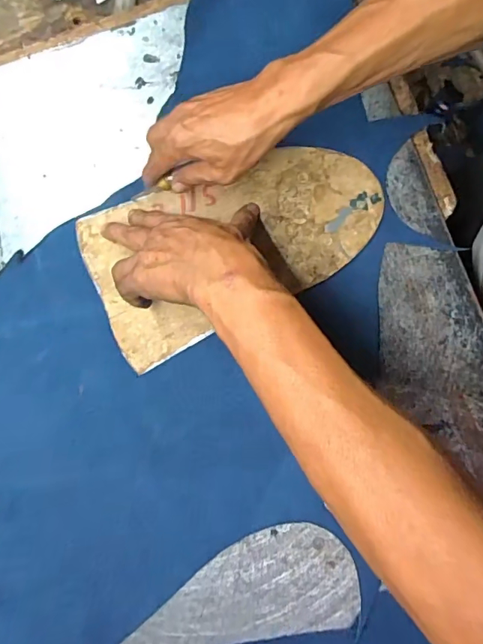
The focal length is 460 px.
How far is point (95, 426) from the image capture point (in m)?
0.446

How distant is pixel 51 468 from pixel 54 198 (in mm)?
251

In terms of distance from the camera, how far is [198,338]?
1.434 feet

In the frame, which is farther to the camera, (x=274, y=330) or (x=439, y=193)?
(x=439, y=193)

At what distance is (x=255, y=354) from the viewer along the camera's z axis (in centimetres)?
28.3

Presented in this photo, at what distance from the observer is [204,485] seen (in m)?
0.431

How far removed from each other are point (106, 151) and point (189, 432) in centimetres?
28.3

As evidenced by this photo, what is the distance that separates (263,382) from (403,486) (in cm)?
9.1

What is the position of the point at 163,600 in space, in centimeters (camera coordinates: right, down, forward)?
(-6.7, 23.3, 44.5)

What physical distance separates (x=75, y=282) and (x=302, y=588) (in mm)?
341

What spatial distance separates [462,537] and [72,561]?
13.55 inches

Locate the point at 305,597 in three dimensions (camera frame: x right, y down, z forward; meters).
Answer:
(0.056, 0.231, 0.442)

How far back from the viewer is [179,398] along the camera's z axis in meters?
0.438

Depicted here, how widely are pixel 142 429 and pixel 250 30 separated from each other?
39.9 cm

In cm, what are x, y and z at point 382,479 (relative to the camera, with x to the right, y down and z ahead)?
(6.8, 7.2, 23.3)

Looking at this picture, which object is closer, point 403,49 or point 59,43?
point 403,49

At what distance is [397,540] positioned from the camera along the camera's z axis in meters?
0.226

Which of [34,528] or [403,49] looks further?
[34,528]

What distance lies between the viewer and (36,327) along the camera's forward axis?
45.0cm

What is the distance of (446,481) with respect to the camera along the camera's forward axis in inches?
9.06

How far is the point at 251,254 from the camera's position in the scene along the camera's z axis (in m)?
0.313
